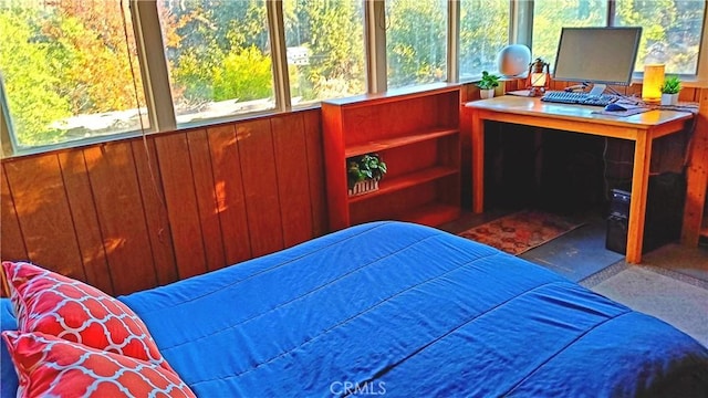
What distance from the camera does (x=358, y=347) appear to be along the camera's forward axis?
57.0 inches

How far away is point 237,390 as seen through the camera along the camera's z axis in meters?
1.32

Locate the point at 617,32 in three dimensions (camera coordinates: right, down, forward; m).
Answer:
(1.70, -1.07, 3.53)

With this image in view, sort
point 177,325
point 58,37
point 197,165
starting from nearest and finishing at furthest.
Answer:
point 177,325 < point 58,37 < point 197,165

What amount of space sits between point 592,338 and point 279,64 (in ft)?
7.57

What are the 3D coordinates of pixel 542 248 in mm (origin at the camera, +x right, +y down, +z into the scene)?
(1153, 301, 3352)

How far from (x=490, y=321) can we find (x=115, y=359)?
0.94 m

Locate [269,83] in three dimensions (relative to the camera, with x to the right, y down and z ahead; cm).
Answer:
(-48, -66, 313)

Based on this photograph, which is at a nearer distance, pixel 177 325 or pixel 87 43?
pixel 177 325

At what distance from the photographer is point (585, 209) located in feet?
13.1

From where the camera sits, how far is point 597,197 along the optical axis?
401cm

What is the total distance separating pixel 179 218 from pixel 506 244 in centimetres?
194

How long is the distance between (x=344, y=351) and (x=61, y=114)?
1.87m

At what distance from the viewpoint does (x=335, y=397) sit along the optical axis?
1.28 metres

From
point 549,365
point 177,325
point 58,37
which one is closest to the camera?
point 549,365

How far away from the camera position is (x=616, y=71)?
3520 millimetres

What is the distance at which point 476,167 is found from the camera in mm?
3959

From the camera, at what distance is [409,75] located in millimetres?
3781

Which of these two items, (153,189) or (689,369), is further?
(153,189)

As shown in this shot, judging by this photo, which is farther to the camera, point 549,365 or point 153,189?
point 153,189

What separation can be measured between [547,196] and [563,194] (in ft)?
0.39

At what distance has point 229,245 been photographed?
3.08 meters

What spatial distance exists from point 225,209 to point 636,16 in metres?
3.03
